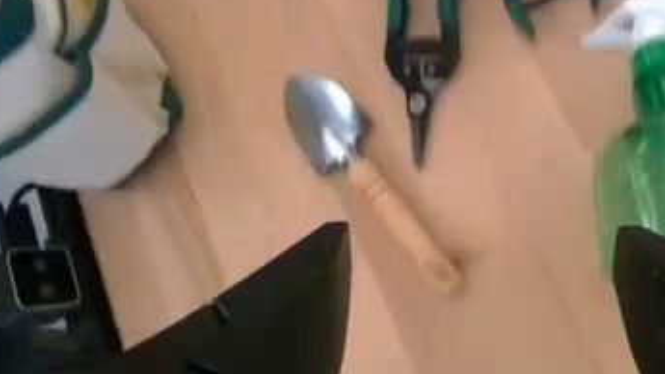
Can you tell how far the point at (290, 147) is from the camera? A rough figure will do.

Approx. 41 centimeters.

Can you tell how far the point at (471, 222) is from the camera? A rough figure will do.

Approx. 35 centimeters.

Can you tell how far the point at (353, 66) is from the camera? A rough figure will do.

Approx. 39 centimeters.

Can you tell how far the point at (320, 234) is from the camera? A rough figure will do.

Approx. 10 centimeters.

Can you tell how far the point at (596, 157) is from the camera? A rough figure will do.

Approx. 32 centimeters.

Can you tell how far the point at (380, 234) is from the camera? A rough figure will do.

Approx. 37 centimeters.

